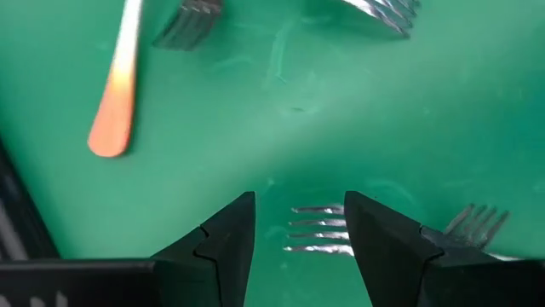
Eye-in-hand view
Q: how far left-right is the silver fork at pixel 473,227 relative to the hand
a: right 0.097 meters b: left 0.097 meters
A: a
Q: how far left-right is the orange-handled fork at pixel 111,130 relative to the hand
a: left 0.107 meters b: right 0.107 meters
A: a
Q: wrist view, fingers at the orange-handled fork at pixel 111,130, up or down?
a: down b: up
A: b
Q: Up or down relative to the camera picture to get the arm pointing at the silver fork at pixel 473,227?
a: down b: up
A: a
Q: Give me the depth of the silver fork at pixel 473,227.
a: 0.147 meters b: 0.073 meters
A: a
